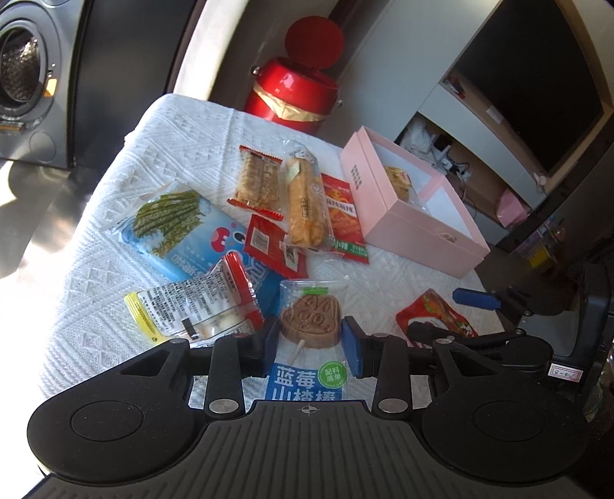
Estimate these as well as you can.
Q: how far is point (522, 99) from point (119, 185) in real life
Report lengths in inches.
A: Roughly 85.3 inches.
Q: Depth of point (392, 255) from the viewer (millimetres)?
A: 346 millimetres or so.
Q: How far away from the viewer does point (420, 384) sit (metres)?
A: I'd say 0.234 metres.
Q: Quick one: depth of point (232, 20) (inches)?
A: Around 18.1 inches.
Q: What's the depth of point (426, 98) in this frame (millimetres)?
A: Looks like 1234 millimetres.
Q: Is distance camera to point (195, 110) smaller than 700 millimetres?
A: yes
